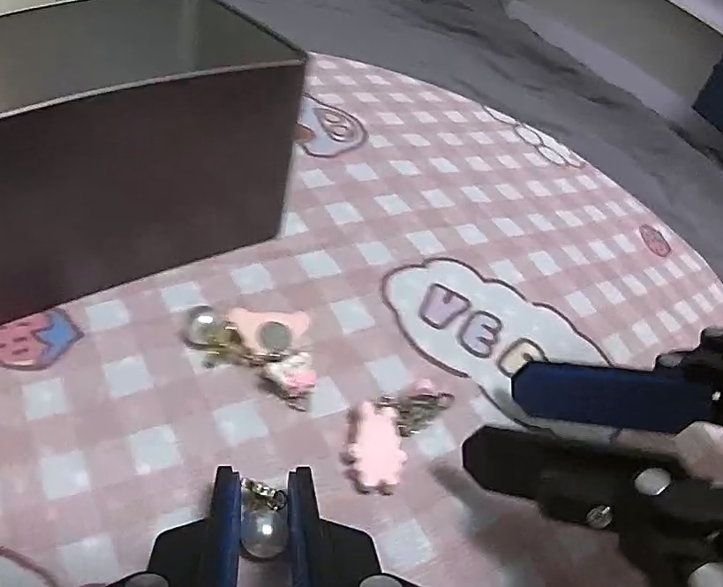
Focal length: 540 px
1. Distance of the spot at 381,22 from the lens?
A. 285.5 cm
B. 473.0 cm
C. 104.0 cm
D. 172.3 cm
C.
2. Can you tell me whether the spot at 15,64 or the spot at 386,64 is closer to the camera?
A. the spot at 15,64
B. the spot at 386,64
A.
3. How far back from the lens is the spot at 334,110?
A. 14.7 cm
B. 27.4 cm
B.
4. distance from camera to the spot at 264,382?
A. 14.6 cm
B. 4.5 cm
C. 9.9 cm
D. 6.7 cm
A.
5. What's the depth of the spot at 337,185 in this frame?
A. 11.9 cm
B. 22.3 cm
B.
6. camera to the spot at 281,287 distance pls
A. 8.1 cm
B. 17.4 cm
B.
